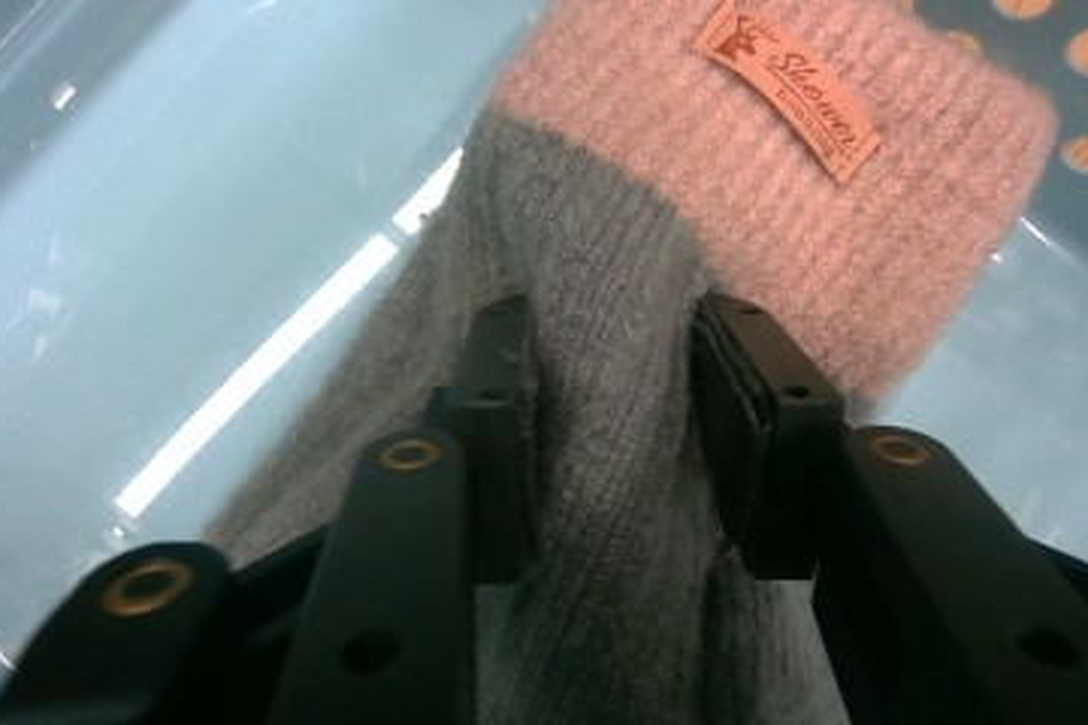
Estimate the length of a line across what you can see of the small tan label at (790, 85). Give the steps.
Physical size ≈ 1.0 cm
Opposite edges: (772, 105), (817, 57)
Size in the image = sqrt((817 - 772)^2 + (105 - 57)^2) = 66 px
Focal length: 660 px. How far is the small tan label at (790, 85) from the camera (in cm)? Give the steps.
Distance = focal length * physical size / size in the image = 660 * 1.0 / 66 = 10.0 cm
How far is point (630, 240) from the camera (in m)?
0.10
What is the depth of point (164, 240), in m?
0.13
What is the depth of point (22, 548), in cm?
12.7
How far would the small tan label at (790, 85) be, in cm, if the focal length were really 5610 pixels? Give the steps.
Distance = focal length * physical size / size in the image = 5610 * 1.0 / 66 = 85.0 cm
